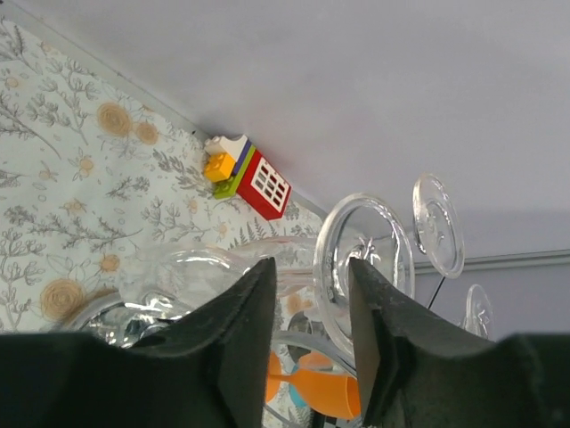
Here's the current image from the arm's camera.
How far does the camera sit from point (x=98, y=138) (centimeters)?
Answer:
43.7
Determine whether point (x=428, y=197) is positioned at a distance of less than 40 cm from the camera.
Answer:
yes
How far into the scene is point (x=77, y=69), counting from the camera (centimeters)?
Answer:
43.2
